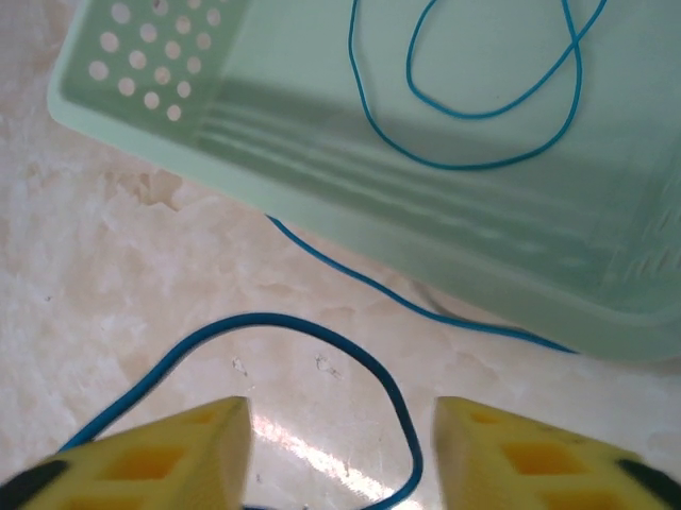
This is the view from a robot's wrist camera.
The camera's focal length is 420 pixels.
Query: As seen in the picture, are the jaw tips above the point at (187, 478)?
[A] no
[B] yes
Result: [B] yes
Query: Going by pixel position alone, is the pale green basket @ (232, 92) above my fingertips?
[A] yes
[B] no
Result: [A] yes
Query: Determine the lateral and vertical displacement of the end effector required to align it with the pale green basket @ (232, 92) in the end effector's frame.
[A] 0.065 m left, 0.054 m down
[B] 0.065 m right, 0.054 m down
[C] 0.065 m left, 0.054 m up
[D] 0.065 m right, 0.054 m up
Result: [C] 0.065 m left, 0.054 m up
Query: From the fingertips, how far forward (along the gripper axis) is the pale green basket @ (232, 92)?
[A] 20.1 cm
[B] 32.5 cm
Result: [A] 20.1 cm
